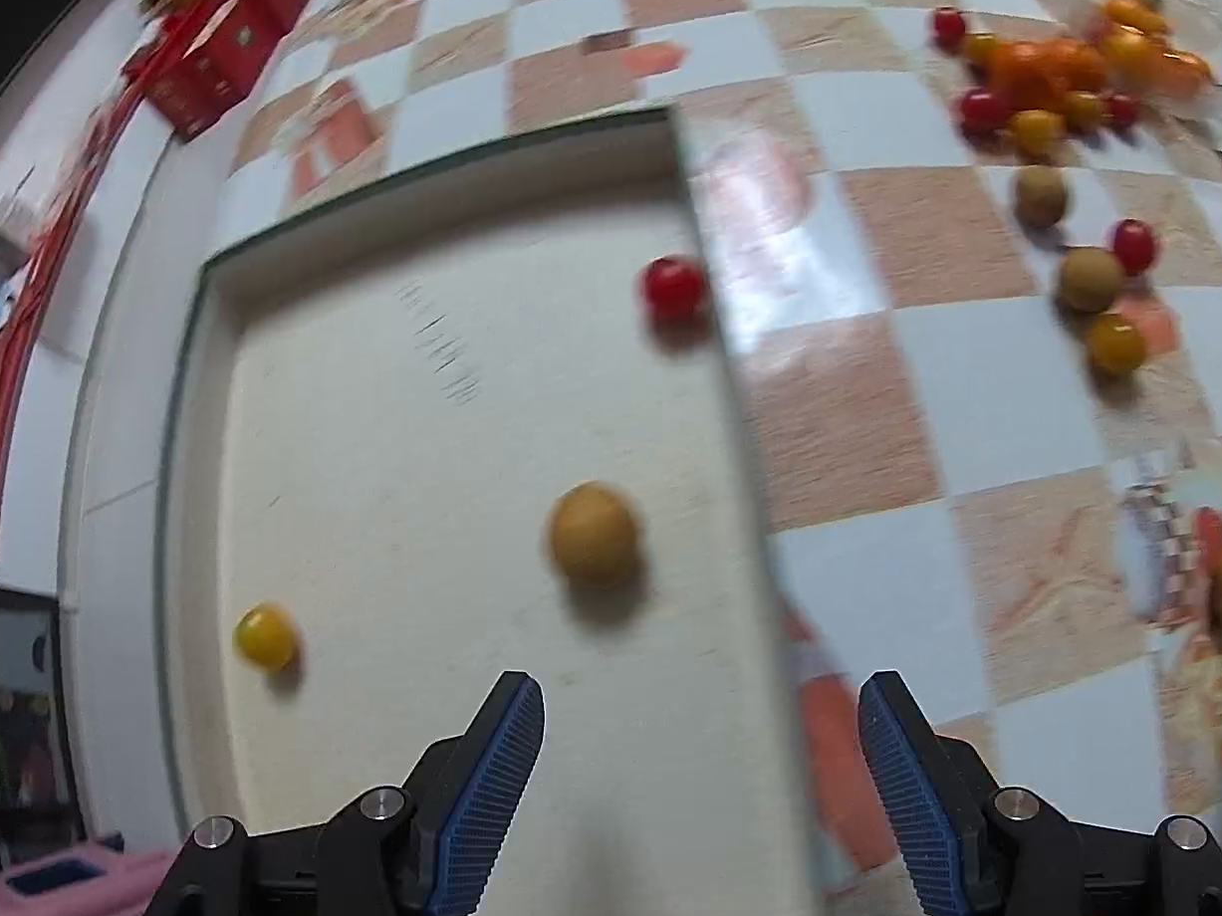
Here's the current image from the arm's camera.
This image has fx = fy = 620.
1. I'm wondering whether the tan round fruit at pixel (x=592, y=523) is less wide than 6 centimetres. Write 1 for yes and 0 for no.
1
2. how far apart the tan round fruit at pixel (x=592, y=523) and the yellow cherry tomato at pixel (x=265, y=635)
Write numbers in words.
Twelve centimetres
